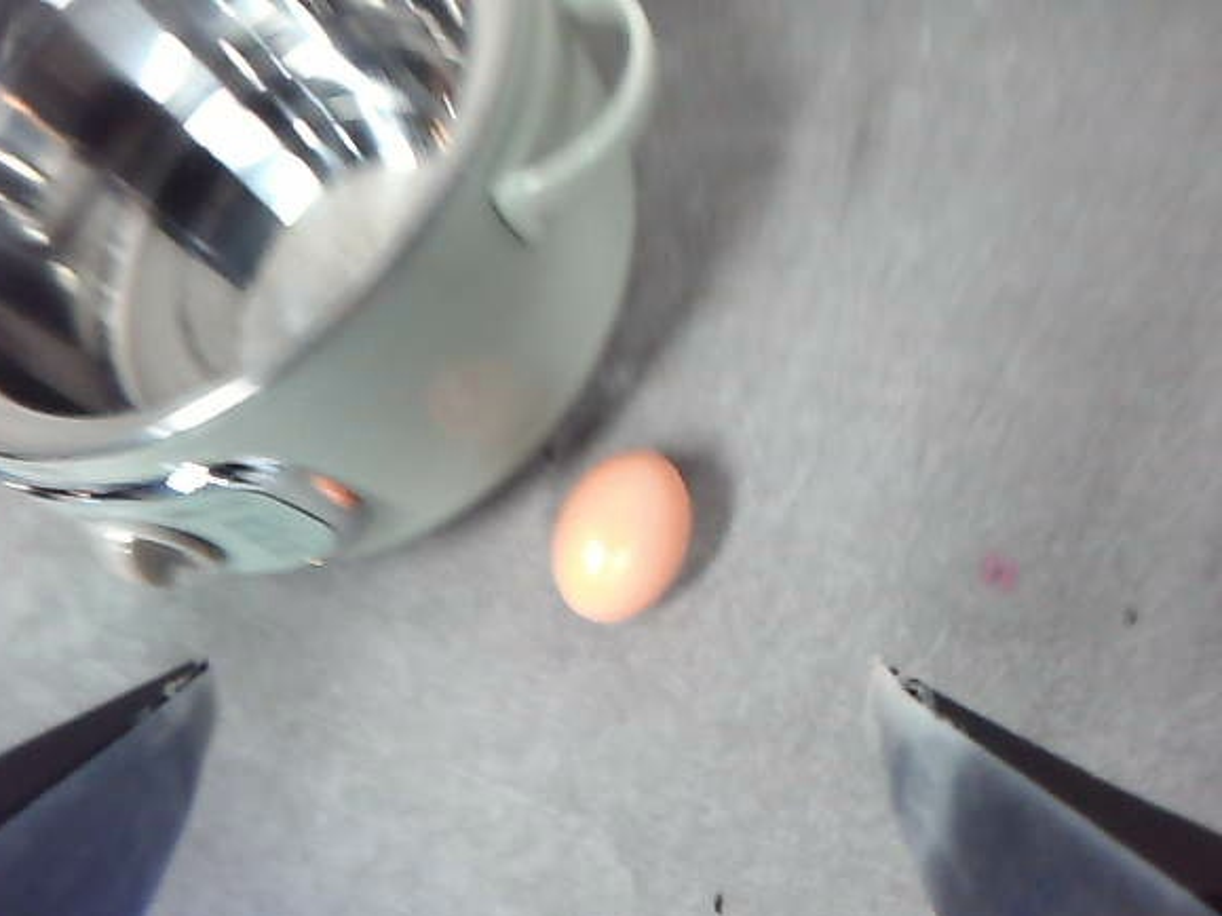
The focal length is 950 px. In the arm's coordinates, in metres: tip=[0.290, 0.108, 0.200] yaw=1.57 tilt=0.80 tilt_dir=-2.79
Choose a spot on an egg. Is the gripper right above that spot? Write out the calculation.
Egg: pixel (623, 522)
Where the gripper would land: (758, 790)
Gap right in the picture ≈ -0.031 m
Gap up in the picture ≈ 0.079 m
Picture right, in the arm's axes = (cos(yaw), sin(yaw)) = (cos(1.57), sin(1.57)) = (0.001, 1.000)
Picture up, in the arm's axes = (-sin(yaw), cos(yaw)) = (-1.000, 0.001)
Move = gap right * picture right + gap up * picture up = -0.031 * (0.001, 1.000) + 0.079 * (-1.000, 0.001) = (-0.079, -0.031) m
Goal = tip + move = (0.290, 0.108) + (-0.079, -0.031) = (0.211, 0.077) m
Length of the move = sqrt((-0.079)^2 + (-0.031)^2) = 0.085 m
Lined up (within 0.02 m)? 0.085 >= 0.02, so no
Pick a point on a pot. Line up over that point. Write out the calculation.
Pot: pixel (247, 275)
Where the gripper would land: (758, 790)
Gap right in the picture ≈ -0.198 m
Gap up in the picture ≈ 0.212 m
Picture right, in the arm's axes = (cos(yaw), sin(yaw)) = (cos(1.57), sin(1.57)) = (0.001, 1.000)
Picture up, in the arm's axes = (-sin(yaw), cos(yaw)) = (-1.000, 0.001)
Move = gap right * picture right + gap up * picture up = -0.198 * (0.001, 1.000) + 0.212 * (-1.000, 0.001) = (-0.212, -0.198) m
Goal = tip + move = (0.290, 0.108) + (-0.212, -0.198) = (0.078, -0.090) m
Length of the move = sqrt((-0.212)^2 + (-0.198)^2) = 0.290 m
Lined up before moving (within 0.02 m)? 0.290 >= 0.02, so no
